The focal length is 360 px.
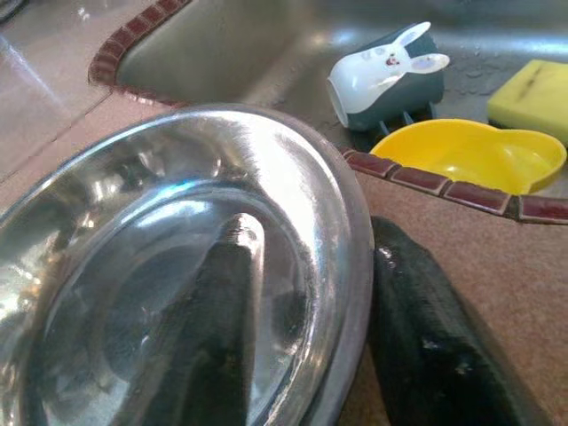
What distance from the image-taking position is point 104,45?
32.0 cm

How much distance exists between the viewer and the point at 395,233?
8.8 centimetres

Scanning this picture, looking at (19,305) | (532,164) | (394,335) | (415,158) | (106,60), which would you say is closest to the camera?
(394,335)

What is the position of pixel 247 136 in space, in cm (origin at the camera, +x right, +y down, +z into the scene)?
(-1.4, -2.8, 14.0)

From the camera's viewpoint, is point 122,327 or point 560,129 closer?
point 122,327

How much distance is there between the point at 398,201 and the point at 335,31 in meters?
0.404

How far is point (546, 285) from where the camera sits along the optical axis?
96 mm

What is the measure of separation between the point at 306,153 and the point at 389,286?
60 millimetres

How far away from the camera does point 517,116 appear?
306 millimetres

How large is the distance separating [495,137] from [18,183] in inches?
12.73

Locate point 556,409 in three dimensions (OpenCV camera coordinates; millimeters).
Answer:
(62, 45, 80)

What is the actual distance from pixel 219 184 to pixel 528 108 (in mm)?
289

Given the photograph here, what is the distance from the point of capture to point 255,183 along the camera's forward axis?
146mm

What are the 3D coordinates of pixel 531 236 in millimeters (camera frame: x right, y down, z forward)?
(74, 8, 105)

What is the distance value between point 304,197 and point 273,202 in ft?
0.065

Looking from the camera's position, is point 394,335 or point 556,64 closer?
point 394,335

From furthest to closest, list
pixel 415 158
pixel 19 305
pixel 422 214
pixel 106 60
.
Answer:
pixel 106 60
pixel 415 158
pixel 19 305
pixel 422 214

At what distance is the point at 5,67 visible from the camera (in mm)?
394

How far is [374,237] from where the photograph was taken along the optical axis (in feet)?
0.284

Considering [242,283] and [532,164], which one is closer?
[242,283]

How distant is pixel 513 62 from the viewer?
14.14 inches

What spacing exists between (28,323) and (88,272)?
2.9 centimetres

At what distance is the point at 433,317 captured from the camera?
2.41 inches
